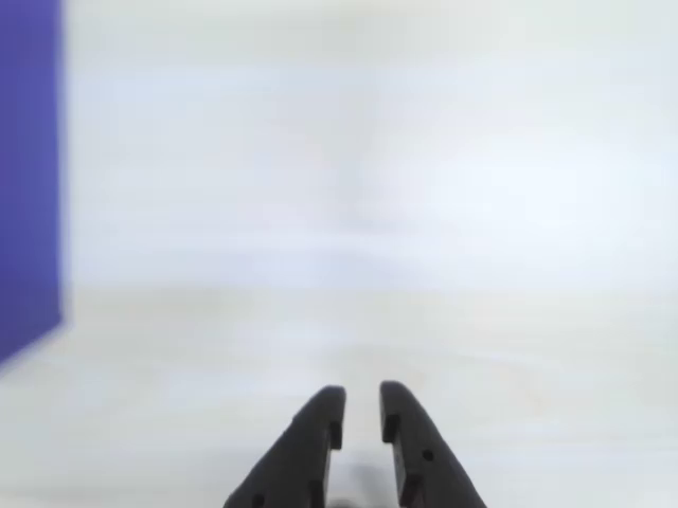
1. quick q: pixel (125, 437) under 100 mm from the cam? Return a boolean.
False
2. What's the range from the camera to pixel (480, 178)?
178 mm
3. Tell me how far into the scene pixel (560, 396) sits, measured from the camera.
175 mm
4. How far apart, point to point, are pixel (58, 351) and pixel (352, 380)?
152 mm
